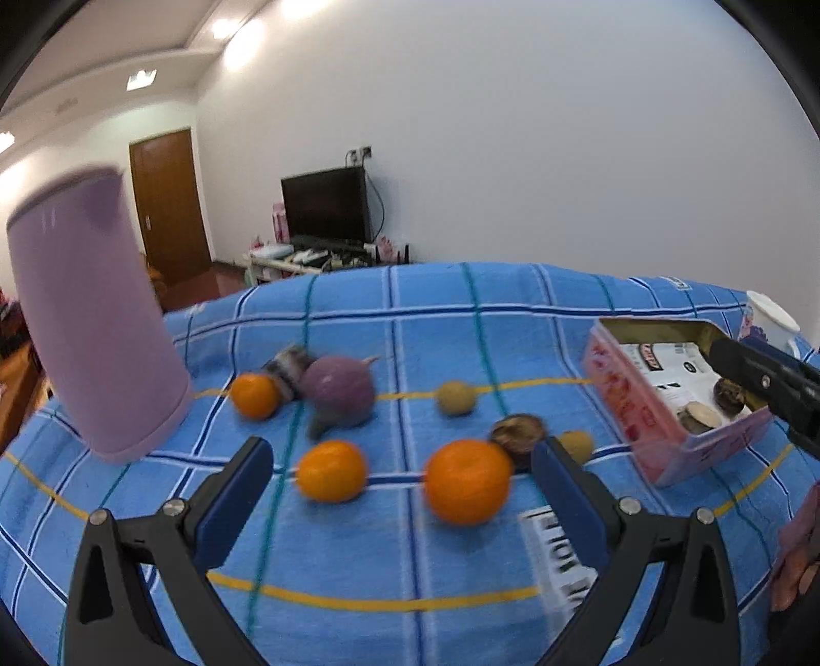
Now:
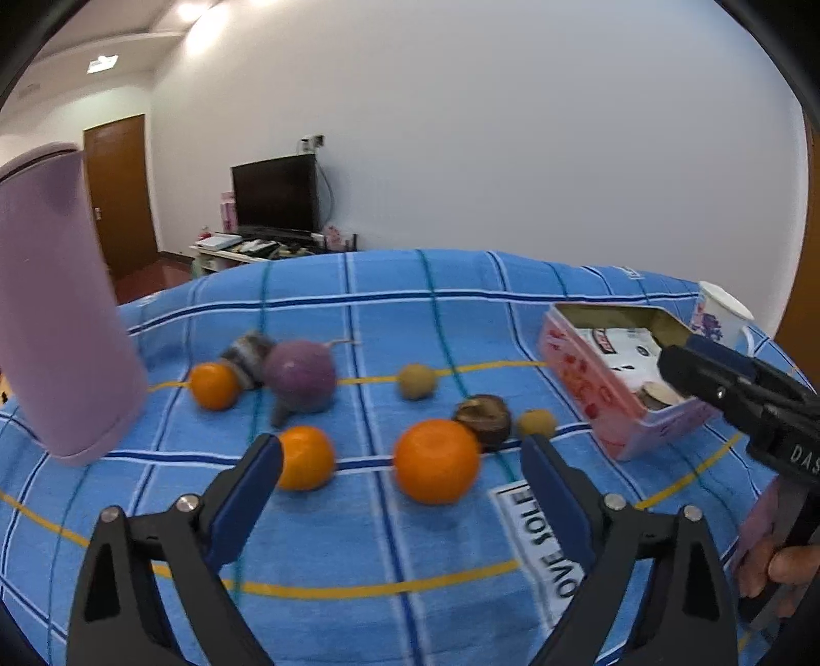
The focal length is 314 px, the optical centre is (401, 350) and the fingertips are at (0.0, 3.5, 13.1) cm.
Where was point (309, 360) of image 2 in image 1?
[347, 376]
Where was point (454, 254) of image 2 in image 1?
[498, 268]
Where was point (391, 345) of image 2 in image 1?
[433, 360]
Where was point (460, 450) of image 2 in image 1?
[492, 470]
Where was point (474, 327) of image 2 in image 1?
[518, 343]
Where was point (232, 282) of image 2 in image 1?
[276, 294]
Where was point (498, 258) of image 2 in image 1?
[543, 271]
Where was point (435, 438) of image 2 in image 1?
[466, 457]
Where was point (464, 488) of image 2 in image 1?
[491, 510]
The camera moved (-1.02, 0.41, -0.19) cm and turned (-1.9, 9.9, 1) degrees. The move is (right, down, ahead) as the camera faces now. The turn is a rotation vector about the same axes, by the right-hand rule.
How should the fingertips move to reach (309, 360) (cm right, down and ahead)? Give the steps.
In image 1: (347, 376)
Lens distortion: too large to triangulate
Depth by eye ≈ 19.1 cm
Right of the camera = (x − centre x) × depth ÷ focal length = (309 − 401) × 19.1 ÷ 314 = -5.6 cm
Down from the camera = (y − centre y) × depth ÷ focal length = (360 − 350) × 19.1 ÷ 314 = 0.6 cm
Offset = (right, down, depth) − fingertips = (-5.6, 0.6, 19.1) − (0.0, 3.5, 13.1) = (-5.6, -2.9, 6.0) cm
If I closed now, would that point be between the fingertips? no
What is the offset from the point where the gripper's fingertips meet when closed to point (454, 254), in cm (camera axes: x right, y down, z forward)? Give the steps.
In image 1: (498, 268)
Lens distortion: too large to triangulate
Depth by eye ≈ 31.5 cm
Right of the camera ≈ 5.6 cm
Down from the camera ≈ -10.1 cm
Offset = (right, down, depth) − fingertips = (5.6, -10.1, 31.5) − (0.0, 3.5, 13.1) = (5.6, -13.6, 18.4) cm
If I closed now, would that point be between the fingertips? no
